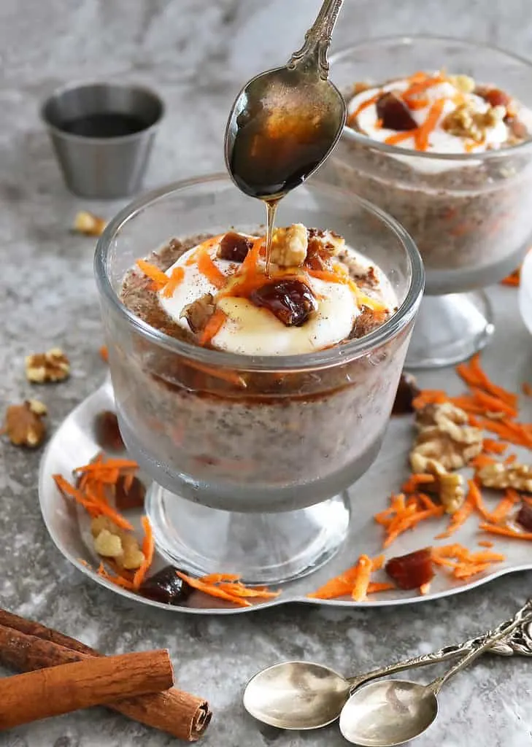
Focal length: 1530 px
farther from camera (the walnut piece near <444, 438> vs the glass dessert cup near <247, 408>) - The walnut piece
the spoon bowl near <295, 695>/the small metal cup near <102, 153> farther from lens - The small metal cup
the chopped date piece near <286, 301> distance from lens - 39.5cm
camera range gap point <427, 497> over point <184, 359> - 8.1cm
